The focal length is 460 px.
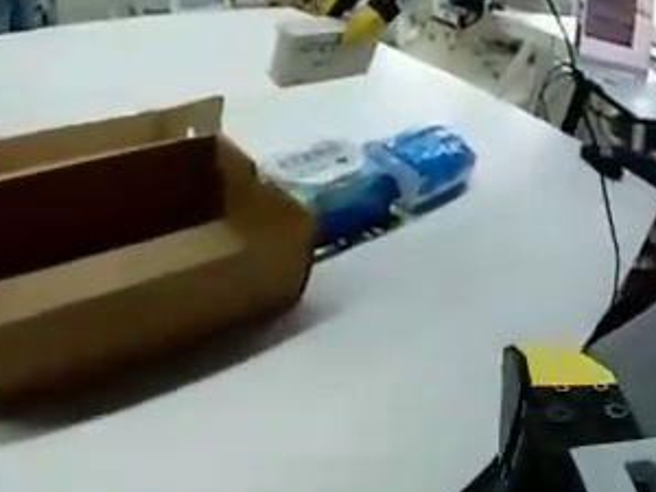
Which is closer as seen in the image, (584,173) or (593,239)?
(593,239)

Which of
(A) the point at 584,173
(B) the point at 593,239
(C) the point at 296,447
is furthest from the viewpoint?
(A) the point at 584,173

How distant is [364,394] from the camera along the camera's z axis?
1.129 feet

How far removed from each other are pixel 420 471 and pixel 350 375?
0.097 metres

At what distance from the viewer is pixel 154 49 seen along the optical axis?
0.838 metres

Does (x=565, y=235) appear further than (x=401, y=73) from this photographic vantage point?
No

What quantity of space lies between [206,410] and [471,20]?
486.8 centimetres

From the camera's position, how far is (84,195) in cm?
36.1

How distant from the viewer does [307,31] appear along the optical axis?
38.7cm

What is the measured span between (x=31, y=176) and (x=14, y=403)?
185mm

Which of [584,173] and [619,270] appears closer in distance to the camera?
[619,270]

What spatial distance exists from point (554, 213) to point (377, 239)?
0.290 metres

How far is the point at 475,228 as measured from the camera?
1.766 feet

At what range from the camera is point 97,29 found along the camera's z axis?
0.903 meters

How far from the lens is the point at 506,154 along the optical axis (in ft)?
2.342

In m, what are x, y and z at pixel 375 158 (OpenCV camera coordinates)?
(0.057, -0.103, 0.548)

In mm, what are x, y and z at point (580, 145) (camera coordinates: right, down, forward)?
(514, -169, 816)

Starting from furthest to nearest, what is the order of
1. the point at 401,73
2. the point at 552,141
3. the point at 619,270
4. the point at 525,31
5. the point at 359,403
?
the point at 525,31, the point at 401,73, the point at 552,141, the point at 619,270, the point at 359,403

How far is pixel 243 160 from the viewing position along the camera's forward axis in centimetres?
40.3

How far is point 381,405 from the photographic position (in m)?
0.339

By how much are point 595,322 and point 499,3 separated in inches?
192.54

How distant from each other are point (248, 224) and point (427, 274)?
0.610 ft

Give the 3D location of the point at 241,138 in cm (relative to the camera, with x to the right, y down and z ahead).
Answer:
(-11.5, -14.4, 60.4)
